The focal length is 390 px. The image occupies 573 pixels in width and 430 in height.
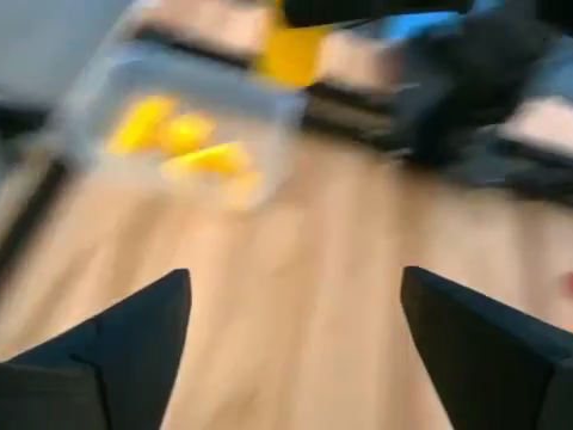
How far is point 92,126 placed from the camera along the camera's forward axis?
343 mm

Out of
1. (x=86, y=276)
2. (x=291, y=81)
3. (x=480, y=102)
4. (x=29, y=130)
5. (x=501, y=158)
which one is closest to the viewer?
(x=291, y=81)

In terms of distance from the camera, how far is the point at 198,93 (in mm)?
388

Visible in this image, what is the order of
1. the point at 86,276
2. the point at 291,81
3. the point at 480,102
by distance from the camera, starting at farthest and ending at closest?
the point at 480,102 → the point at 86,276 → the point at 291,81

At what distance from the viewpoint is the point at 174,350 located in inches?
3.57

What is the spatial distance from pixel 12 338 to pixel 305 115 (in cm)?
33.9

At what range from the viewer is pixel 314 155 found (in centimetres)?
41.9

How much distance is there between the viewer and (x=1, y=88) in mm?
1347

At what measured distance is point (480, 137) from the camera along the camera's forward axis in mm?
443

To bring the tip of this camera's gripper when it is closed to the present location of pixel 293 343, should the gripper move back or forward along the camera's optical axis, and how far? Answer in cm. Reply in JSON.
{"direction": "forward", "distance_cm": 20.9}

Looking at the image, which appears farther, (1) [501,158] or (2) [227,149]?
(1) [501,158]

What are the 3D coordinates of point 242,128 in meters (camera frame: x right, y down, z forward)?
(-0.047, -0.092, 0.410)

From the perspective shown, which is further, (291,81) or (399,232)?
(399,232)

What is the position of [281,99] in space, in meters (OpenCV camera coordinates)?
(-0.006, -0.111, 0.374)

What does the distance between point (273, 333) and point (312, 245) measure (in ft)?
0.30

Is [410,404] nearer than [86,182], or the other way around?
[410,404]

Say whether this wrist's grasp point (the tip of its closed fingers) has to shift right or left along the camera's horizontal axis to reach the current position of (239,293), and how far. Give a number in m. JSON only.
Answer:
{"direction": "left", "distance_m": 0.043}

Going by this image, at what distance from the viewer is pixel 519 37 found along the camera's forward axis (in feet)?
1.05

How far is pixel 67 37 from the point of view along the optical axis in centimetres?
153.6

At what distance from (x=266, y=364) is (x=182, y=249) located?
0.12m

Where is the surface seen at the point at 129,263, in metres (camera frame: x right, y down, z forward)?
(-0.134, 0.041, 0.320)

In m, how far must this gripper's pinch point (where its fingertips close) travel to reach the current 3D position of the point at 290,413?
0.23

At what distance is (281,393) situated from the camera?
0.30 m

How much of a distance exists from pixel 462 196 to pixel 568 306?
14.5 cm

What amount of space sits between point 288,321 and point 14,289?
0.726 feet

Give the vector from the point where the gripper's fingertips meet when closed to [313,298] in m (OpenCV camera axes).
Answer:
(0.020, 0.053, 0.232)

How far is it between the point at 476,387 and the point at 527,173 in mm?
438
